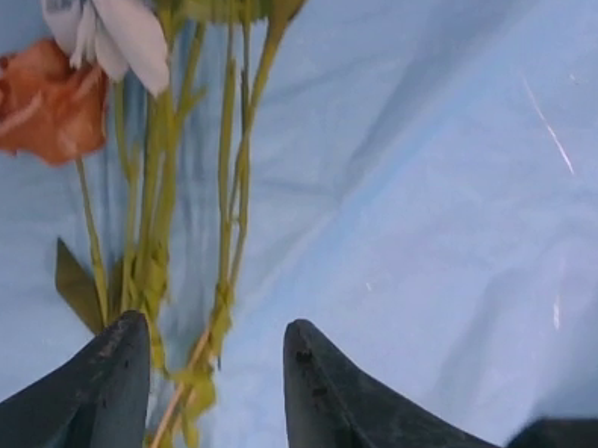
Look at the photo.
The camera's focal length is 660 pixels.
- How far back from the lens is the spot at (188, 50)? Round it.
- Looks like 9 in.
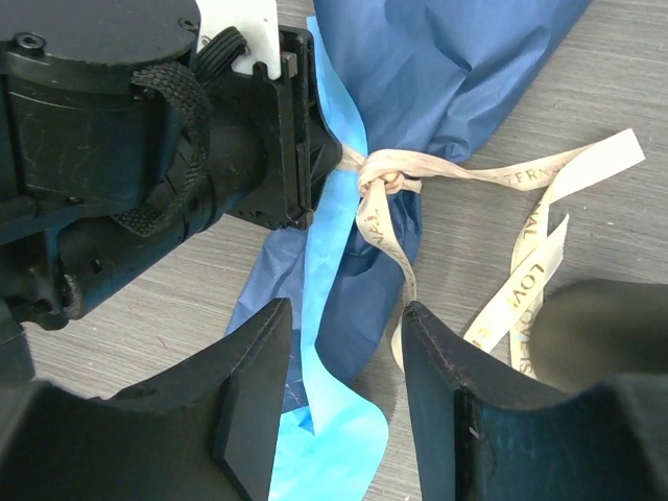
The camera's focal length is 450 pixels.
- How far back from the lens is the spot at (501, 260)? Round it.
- Looks like 13 in.
